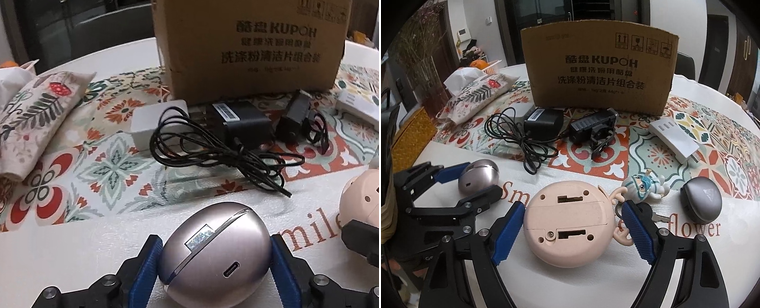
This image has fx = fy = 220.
Seen from the camera, which is farther off, pixel (144, 269) or pixel (192, 16)? pixel (192, 16)
Please report the distance between the lens and the pink-silver egg-shaped case located at (214, 256). ~8.8 centimetres
distance from camera to pixel (185, 58)? ~19.4 centimetres
